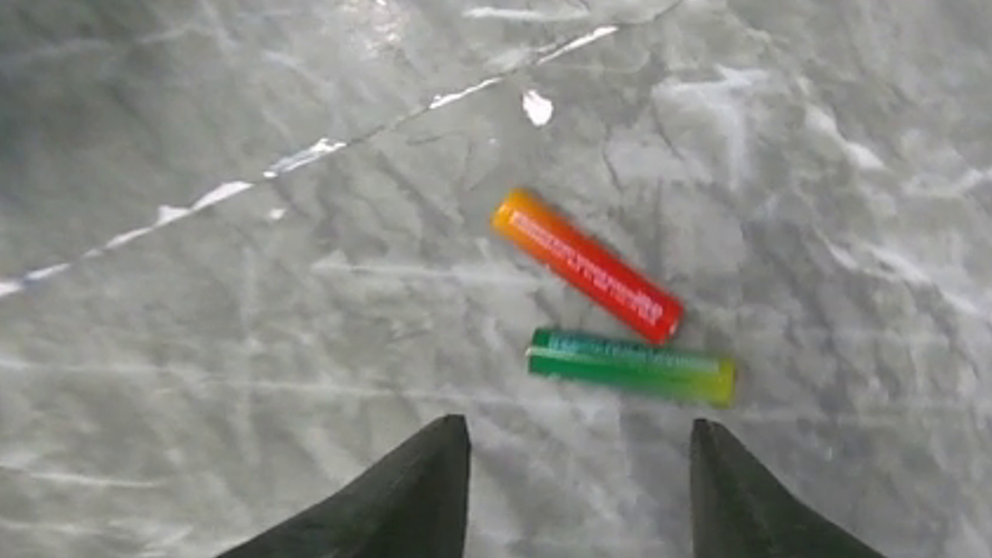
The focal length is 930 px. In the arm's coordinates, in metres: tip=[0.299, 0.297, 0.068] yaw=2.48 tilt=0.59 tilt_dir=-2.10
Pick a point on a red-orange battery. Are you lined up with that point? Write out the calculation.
Red-orange battery: at (524, 217)
Where the gripper would land: (603, 348)
Error right in the image ≈ -0.016 m
Error up in the image ≈ 0.028 m
Image right, in the arm's axes = (cos(yaw), sin(yaw)) = (cos(2.48), sin(2.48)) = (-0.789, 0.614)
Image up, in the arm's axes = (-sin(yaw), cos(yaw)) = (-0.614, -0.789)
Move = error right × image right + error up × image up = -0.016 × (-0.789, 0.614) + 0.028 × (-0.614, -0.789) = (-0.005, -0.032) m
New position = tip + move = (0.299, 0.297) + (-0.005, -0.032) = (0.294, 0.265) m
Length of the move = √((-0.005)² + (-0.032)²) = 0.032 m
Lined up (within 0.02 m)? 0.032 ≥ 0.02, so no
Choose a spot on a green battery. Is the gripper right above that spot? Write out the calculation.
Green battery: at (686, 375)
Where the gripper would land: (603, 348)
Error right in the image ≈ 0.018 m
Error up in the image ≈ -0.005 m
Image right, in the arm's axes = (cos(yaw), sin(yaw)) = (cos(2.48), sin(2.48)) = (-0.789, 0.614)
Image up, in the arm's axes = (-sin(yaw), cos(yaw)) = (-0.614, -0.789)
Move = error right × image right + error up × image up = 0.018 × (-0.789, 0.614) + (-0.005) × (-0.614, -0.789) = (-0.011, 0.015) m
New position = tip + move = (0.299, 0.297) + (-0.011, 0.015) = (0.288, 0.312) m
Length of the move = √((-0.011)² + 0.015²) = 0.019 m
Lined up (within 0.02 m)? 0.019 < 0.02, so yes
